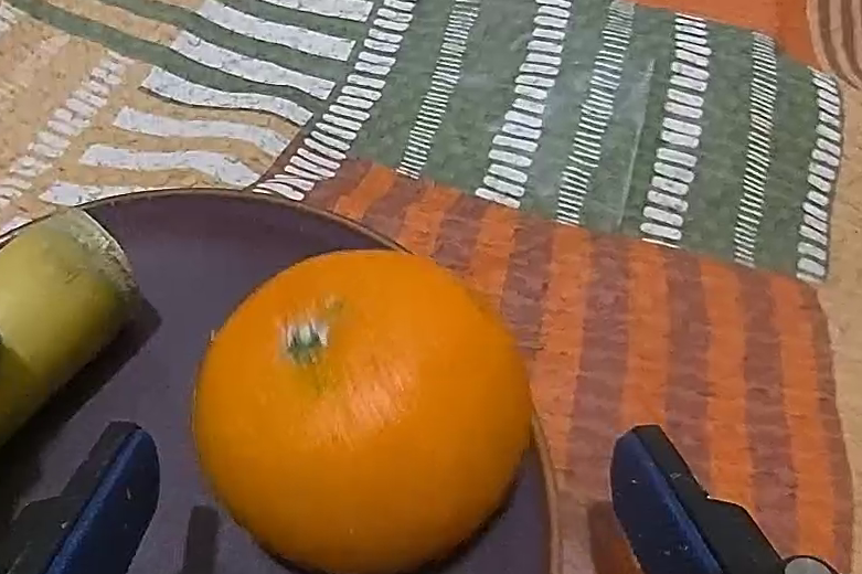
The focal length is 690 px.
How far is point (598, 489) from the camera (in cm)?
14.6
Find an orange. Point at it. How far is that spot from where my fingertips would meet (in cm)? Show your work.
Where the fingertips would meet: at (386, 451), depth ~ 12.9 cm
Orange: at (360, 405), depth ~ 10.9 cm
Forward = object depth - fingertip depth = 10.9 - 12.9 = -2.0 cm
Right of the fingertips ~ -0.4 cm
Down from the fingertips ~ -1.4 cm
Distance = sqrt(forward**2 + right**2 + down**2) = sqrt((-2.0)**2 + (-0.4)**2 + (-1.4)**2) = 2.5 cm
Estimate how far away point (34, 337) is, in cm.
14.5
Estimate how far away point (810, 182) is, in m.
0.25
